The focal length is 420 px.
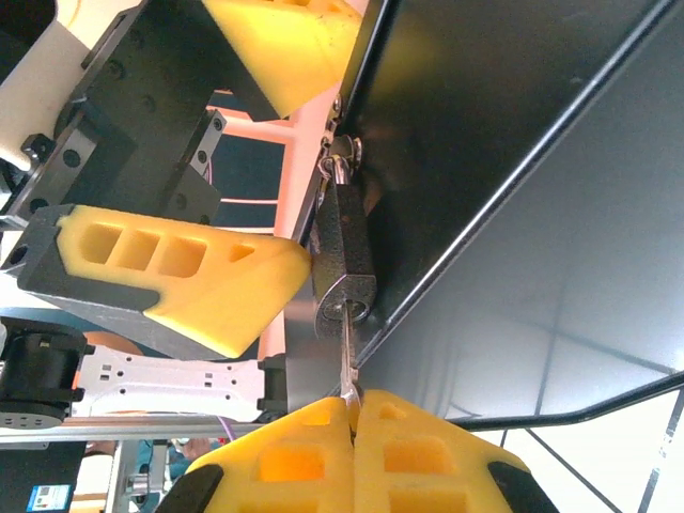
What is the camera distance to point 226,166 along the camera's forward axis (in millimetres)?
762

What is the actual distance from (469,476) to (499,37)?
69 millimetres

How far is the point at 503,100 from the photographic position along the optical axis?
71mm

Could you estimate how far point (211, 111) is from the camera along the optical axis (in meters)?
0.194

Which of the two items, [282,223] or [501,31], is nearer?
[501,31]

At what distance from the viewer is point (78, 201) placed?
0.139 m

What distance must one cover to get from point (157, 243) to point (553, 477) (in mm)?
273

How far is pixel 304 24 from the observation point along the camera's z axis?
0.146 m

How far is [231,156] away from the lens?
0.760 metres

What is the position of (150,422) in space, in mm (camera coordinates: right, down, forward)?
(-330, 279, 723)

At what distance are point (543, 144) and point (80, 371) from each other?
478mm

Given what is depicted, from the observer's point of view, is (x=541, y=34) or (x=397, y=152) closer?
(x=541, y=34)

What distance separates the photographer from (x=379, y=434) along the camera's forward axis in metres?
0.071

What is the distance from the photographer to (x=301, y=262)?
0.360ft

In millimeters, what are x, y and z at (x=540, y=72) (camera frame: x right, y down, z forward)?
(30, -29, 64)

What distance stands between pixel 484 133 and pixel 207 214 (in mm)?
137

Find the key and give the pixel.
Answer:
(347, 369)

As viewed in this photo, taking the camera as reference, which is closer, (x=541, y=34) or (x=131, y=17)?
(x=541, y=34)
